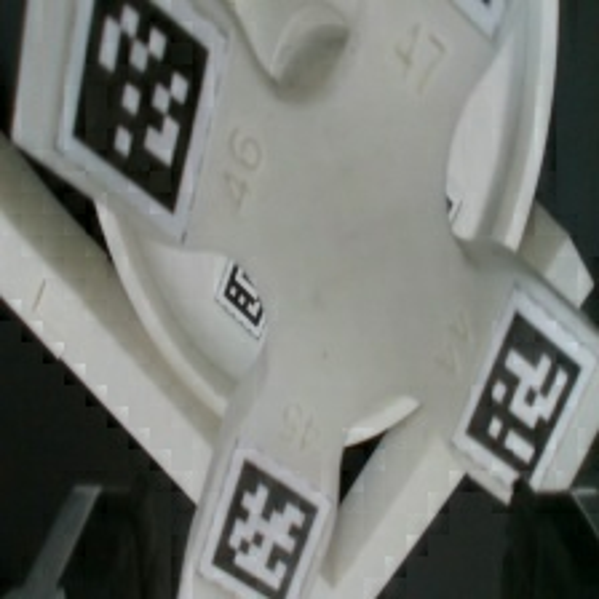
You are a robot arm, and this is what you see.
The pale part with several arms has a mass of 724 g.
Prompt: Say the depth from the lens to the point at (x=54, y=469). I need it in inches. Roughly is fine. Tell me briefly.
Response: Close to 10 in.

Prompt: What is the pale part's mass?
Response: The pale part's mass is 724 g.

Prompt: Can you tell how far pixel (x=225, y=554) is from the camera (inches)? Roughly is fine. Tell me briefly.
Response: Close to 4 in.

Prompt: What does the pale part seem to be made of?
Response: It seems to be made of plastic.

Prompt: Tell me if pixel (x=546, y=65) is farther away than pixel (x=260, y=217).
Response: Yes

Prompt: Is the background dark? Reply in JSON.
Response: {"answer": "yes"}

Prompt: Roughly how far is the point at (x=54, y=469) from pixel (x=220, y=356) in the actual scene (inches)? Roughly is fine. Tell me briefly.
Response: Estimated: 4 in.

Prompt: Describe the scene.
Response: A pale, off-white part with several arms sits over a curved rim and straight beams of a similar colour. Black-and-white square markers are stuck on its arms, and faint numbers are embossed beside some of them. The surroundings are dark, and parts of the gripper show at the bottom corners.

